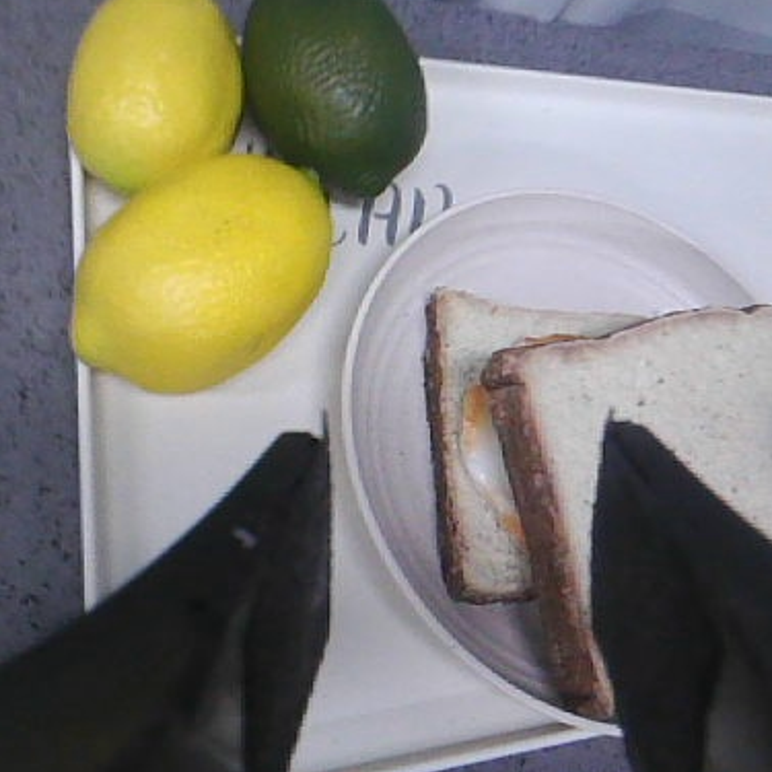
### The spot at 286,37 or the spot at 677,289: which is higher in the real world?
the spot at 286,37

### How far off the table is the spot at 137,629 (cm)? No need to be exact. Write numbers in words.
twenty-four centimetres

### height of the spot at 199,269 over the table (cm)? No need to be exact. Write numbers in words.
six centimetres

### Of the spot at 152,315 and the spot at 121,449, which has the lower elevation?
the spot at 121,449

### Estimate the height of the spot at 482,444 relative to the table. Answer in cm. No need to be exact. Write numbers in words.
three centimetres

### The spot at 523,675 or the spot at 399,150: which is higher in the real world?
the spot at 399,150

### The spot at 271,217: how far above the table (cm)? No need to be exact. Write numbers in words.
six centimetres

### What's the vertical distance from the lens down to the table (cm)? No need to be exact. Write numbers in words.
thirty-two centimetres

